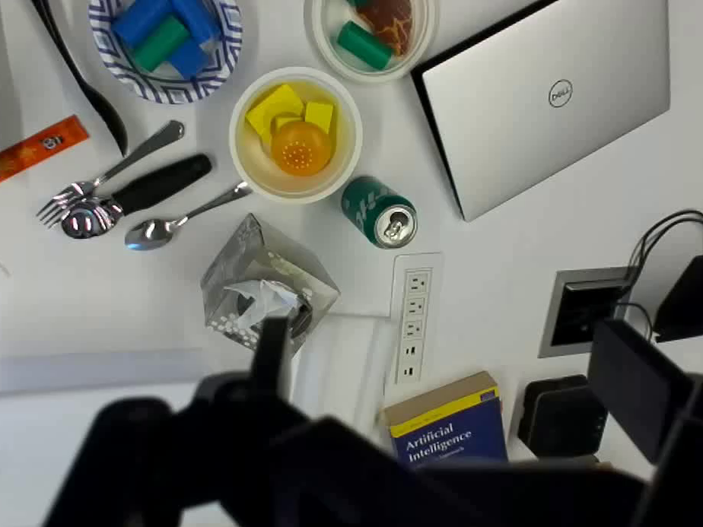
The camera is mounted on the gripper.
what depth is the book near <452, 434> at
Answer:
902 mm.
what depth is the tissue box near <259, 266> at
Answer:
664 mm.
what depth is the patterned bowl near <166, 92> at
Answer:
598 mm.
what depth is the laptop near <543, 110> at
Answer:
729 mm.
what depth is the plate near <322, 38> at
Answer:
640 mm.
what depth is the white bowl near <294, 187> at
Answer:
672 mm.
